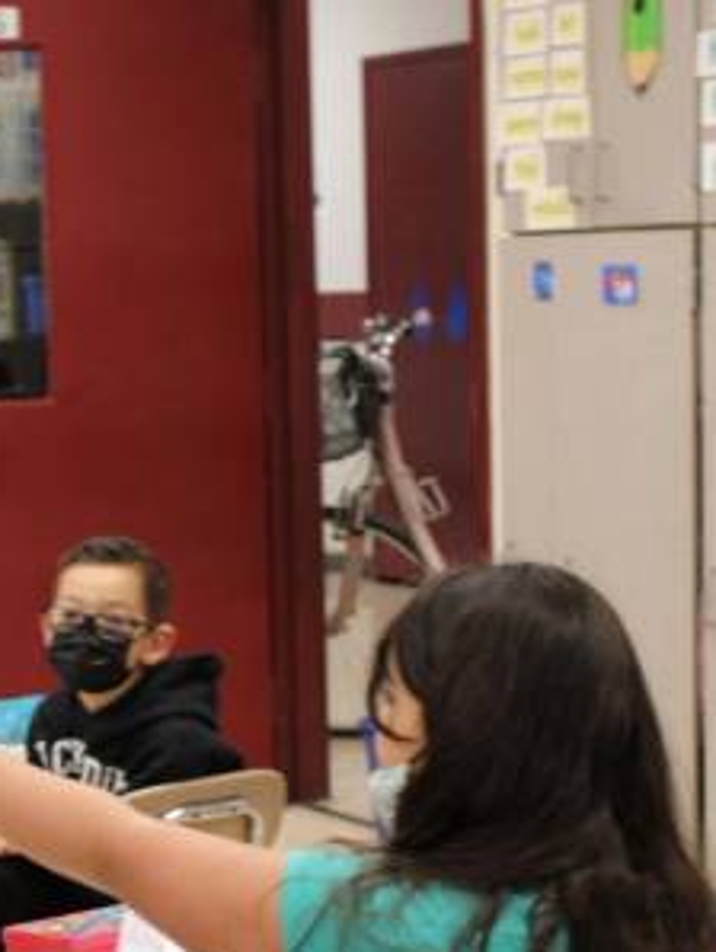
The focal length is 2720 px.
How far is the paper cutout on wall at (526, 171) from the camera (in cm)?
536.3
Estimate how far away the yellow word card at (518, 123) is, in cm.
538.3
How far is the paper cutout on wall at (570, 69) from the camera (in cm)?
521.3
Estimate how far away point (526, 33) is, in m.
5.348
